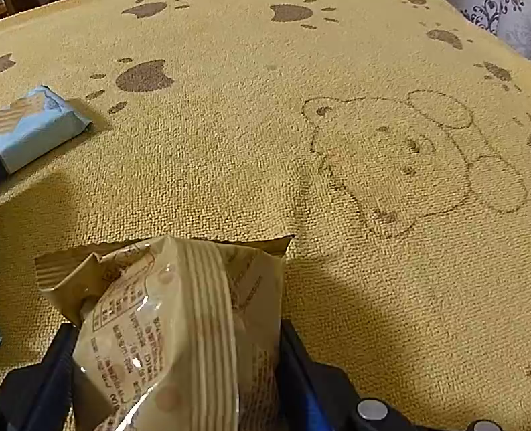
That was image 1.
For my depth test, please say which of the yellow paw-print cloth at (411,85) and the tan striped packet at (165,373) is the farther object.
The yellow paw-print cloth
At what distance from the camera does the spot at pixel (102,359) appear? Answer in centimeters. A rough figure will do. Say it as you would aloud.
Nine centimetres
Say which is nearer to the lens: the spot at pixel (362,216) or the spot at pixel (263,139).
The spot at pixel (362,216)
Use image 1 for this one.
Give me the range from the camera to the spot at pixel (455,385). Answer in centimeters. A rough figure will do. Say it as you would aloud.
Twelve centimetres
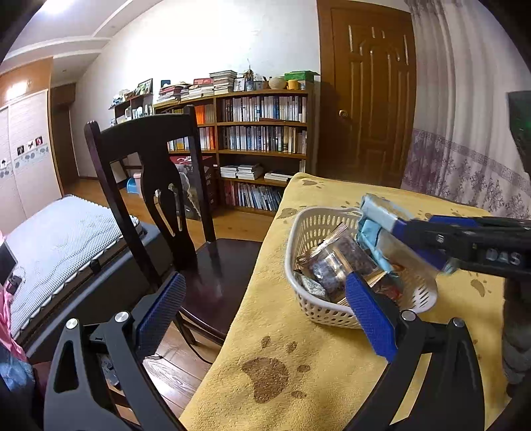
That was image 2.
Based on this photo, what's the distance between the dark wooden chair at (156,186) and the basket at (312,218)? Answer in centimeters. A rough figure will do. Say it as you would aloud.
Forty-nine centimetres
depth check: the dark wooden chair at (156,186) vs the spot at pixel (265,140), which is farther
The spot at pixel (265,140)
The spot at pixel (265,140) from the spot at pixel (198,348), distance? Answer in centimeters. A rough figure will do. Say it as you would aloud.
One hundred fifty-six centimetres
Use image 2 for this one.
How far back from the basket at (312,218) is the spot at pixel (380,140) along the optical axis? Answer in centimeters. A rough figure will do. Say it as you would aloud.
One hundred seventeen centimetres
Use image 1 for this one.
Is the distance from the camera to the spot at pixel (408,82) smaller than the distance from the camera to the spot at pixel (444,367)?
Nope
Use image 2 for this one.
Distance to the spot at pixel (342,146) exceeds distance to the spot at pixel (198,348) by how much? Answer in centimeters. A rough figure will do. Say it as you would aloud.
Eighty-two centimetres
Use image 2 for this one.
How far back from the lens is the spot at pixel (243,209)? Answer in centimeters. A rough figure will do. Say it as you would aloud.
One hundred ninety-nine centimetres
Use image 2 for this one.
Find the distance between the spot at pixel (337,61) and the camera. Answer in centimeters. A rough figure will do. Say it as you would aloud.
One hundred twenty-four centimetres
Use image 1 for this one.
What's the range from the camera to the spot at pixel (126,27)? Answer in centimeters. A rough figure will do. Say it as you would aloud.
Thirty-one centimetres
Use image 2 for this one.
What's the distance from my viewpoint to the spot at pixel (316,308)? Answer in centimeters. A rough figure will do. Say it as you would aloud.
Sixteen centimetres
